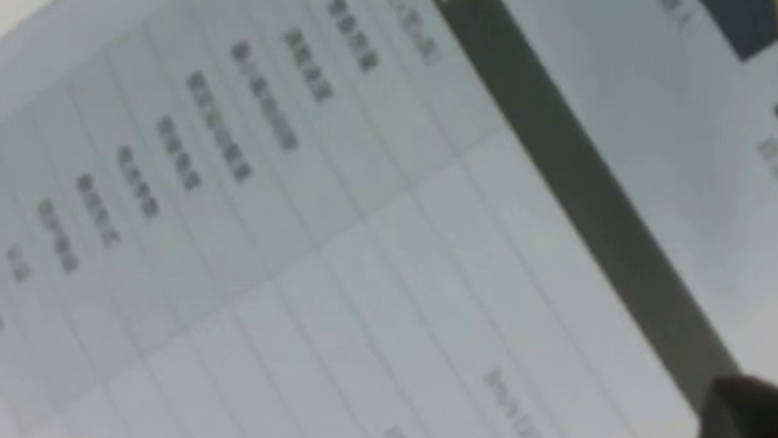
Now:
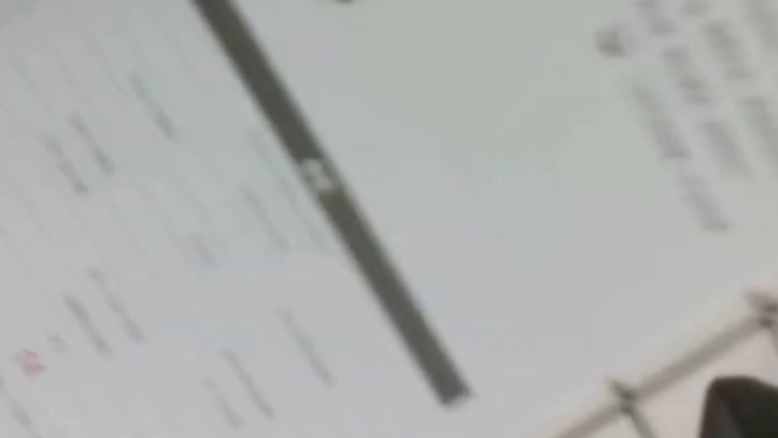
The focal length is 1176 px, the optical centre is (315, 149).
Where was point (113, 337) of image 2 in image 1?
out of view
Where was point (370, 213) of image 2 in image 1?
out of view
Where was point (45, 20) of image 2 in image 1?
[339, 263]
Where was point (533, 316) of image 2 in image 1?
out of view
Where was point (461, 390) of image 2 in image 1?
out of view
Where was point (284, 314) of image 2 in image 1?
out of view
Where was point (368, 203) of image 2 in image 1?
out of view
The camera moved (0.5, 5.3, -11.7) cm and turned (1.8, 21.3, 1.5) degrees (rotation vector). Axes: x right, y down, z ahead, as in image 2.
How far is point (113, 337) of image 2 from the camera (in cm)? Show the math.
In image 1: out of view, so can't triangulate
Depth ≈ 28.4 cm
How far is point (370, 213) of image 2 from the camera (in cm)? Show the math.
In image 1: out of view, so can't triangulate
Depth ≈ 28.9 cm
